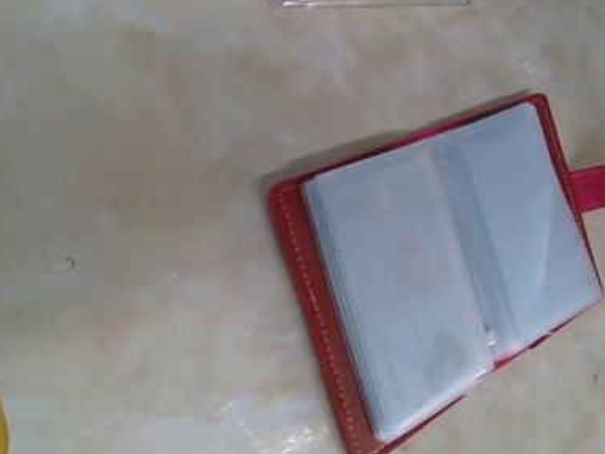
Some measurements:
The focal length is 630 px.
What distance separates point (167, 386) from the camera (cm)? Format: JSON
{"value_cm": 19.0}
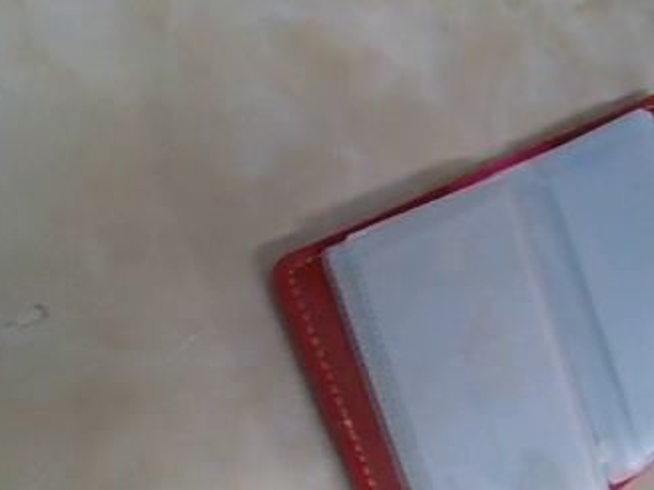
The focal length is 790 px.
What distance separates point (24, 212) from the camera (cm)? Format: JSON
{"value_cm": 15.1}
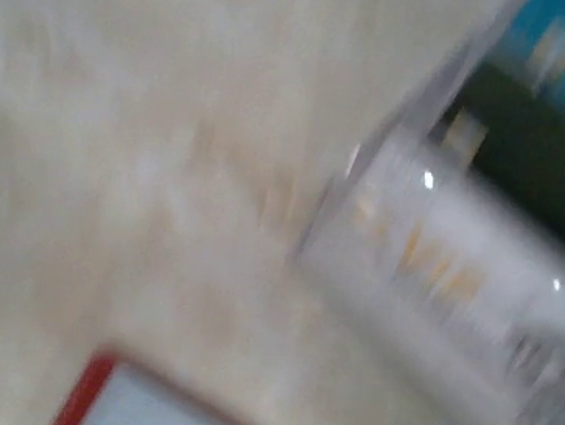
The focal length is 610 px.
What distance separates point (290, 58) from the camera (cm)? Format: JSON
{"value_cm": 25.2}
